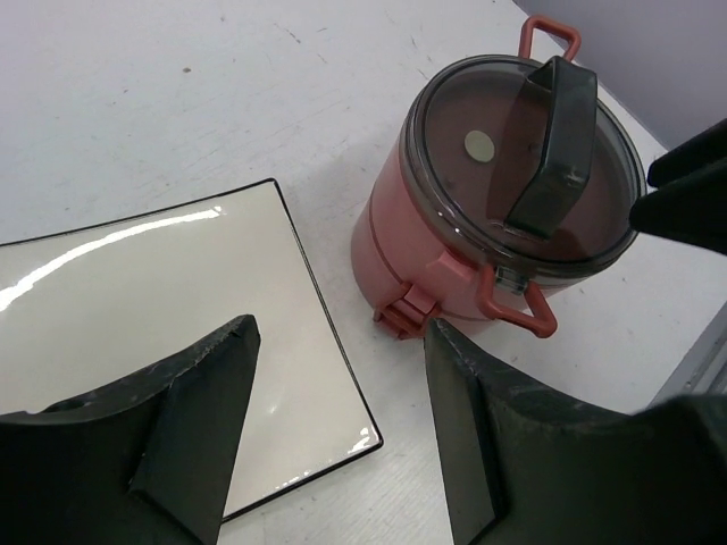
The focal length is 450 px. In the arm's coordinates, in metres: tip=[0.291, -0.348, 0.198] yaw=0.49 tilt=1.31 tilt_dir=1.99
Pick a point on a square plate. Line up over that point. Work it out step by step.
Square plate: pixel (172, 295)
Where the gripper would land: (283, 401)
Error right in the picture ≈ -0.086 m
Error up in the picture ≈ 0.071 m
Picture right, in the arm's axes = (cos(yaw), sin(yaw)) = (cos(0.49), sin(0.49)) = (0.882, 0.471)
Picture up, in the arm's axes = (-sin(yaw), cos(yaw)) = (-0.471, 0.882)
Move = error right × picture right + error up × picture up = -0.086 × (0.882, 0.471) + 0.071 × (-0.471, 0.882) = (-0.109, 0.022) m
Goal = tip + move = (0.291, -0.348) + (-0.109, 0.022) = (0.182, -0.326) m
Distance to move = √((-0.109)² + 0.022²) = 0.111 m
Lined up before the move (within 0.02 m)? 0.111 ≥ 0.02, so no
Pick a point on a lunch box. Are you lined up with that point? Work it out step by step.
Lunch box: pixel (449, 256)
Where the gripper would land: (283, 401)
Error right in the picture ≈ 0.067 m
Error up in the picture ≈ 0.058 m
Picture right, in the arm's axes = (cos(yaw), sin(yaw)) = (cos(0.49), sin(0.49)) = (0.882, 0.471)
Picture up, in the arm's axes = (-sin(yaw), cos(yaw)) = (-0.471, 0.882)
Move = error right × picture right + error up × picture up = 0.067 × (0.882, 0.471) + 0.058 × (-0.471, 0.882) = (0.032, 0.083) m
Goal = tip + move = (0.291, -0.348) + (0.032, 0.083) = (0.323, -0.265) m
Distance to move = √(0.032² + 0.083²) = 0.089 m
Lined up (within 0.02 m)? 0.089 ≥ 0.02, so no
